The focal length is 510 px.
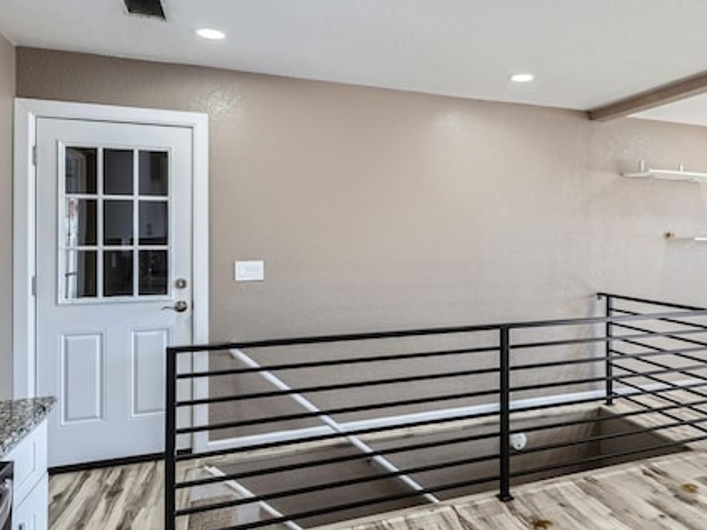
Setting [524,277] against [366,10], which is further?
[524,277]

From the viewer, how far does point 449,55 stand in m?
2.92

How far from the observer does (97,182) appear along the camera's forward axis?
3226mm

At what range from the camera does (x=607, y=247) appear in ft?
13.5

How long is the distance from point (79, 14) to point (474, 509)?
3.05 metres

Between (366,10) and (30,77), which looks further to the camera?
(30,77)

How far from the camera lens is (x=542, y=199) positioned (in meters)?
3.95

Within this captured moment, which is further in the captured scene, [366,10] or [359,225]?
[359,225]

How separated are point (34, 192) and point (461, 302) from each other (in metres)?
2.75

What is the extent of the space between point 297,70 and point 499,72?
4.21 feet

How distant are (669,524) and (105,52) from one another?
385 cm

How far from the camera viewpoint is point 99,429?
10.8 ft

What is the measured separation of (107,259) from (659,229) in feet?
14.0

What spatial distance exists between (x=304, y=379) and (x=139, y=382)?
3.21ft

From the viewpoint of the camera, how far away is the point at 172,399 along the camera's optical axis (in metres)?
2.19

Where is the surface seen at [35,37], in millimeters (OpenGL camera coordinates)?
(-1649, 1206, -2922)

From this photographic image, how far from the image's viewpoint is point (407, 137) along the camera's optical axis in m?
3.65

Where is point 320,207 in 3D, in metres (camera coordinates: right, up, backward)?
(-0.20, 0.39, -3.50)

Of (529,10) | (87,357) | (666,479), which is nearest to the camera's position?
(529,10)

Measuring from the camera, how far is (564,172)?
13.1 feet

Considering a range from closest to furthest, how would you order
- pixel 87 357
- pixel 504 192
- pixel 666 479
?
pixel 666 479 < pixel 87 357 < pixel 504 192

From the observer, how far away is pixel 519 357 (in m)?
4.01

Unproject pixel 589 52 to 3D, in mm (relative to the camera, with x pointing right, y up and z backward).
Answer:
(1353, 1219, -2758)
